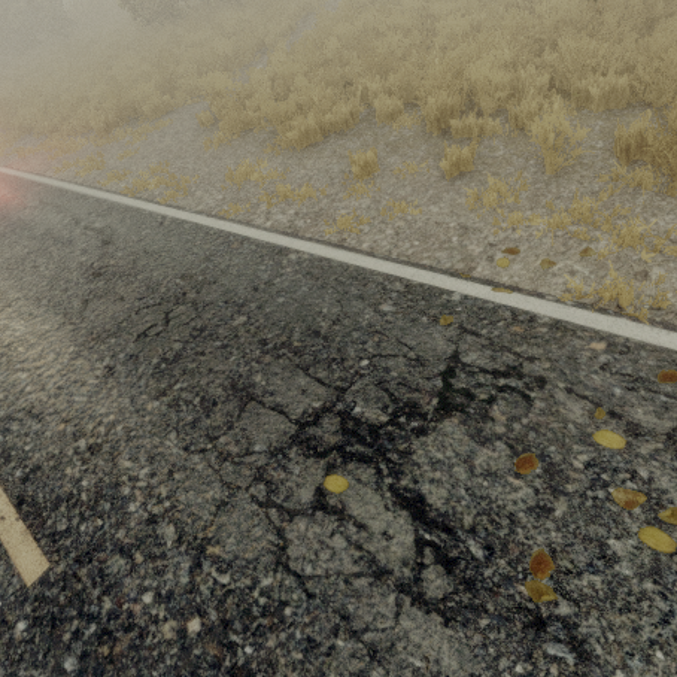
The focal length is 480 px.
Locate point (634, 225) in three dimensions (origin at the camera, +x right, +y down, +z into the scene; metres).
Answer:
(2.39, -0.92, 4.08)

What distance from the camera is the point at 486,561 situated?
8.39ft

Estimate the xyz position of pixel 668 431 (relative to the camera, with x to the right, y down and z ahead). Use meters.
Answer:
(1.84, 0.52, 2.85)

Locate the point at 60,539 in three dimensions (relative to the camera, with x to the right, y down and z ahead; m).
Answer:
(-1.95, 1.40, 3.22)

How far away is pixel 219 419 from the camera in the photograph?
143 inches

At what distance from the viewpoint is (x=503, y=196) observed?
201 inches

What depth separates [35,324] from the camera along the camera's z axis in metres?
5.30

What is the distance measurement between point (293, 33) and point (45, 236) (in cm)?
993

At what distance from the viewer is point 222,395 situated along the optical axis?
12.5 ft

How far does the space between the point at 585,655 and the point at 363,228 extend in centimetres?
417

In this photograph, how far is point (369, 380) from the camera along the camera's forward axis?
3589 mm

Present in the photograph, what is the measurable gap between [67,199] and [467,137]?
674cm

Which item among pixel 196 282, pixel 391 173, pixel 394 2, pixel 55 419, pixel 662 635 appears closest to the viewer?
pixel 662 635

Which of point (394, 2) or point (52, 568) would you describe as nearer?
point (52, 568)

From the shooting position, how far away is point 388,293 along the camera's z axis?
4272 mm

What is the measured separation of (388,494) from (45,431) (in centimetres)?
307

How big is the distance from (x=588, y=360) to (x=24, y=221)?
28.4ft

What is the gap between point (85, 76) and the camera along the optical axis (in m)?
14.8

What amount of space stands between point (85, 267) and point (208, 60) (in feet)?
29.1

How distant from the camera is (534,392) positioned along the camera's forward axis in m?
3.22

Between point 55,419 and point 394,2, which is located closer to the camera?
point 55,419

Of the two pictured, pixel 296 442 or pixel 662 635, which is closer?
pixel 662 635

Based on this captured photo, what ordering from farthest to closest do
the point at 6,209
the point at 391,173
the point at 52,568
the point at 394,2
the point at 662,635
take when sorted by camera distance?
the point at 394,2 → the point at 6,209 → the point at 391,173 → the point at 52,568 → the point at 662,635
